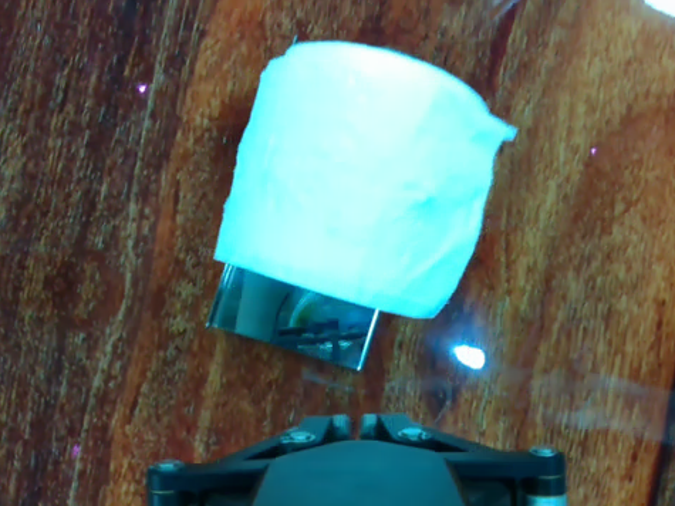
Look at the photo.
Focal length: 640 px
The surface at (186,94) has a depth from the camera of 0.398m.
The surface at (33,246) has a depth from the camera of 0.391m.
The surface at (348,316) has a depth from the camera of 0.399m.
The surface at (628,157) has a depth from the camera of 0.423m.
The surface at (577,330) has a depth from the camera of 0.420m.
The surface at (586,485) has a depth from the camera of 0.421m.
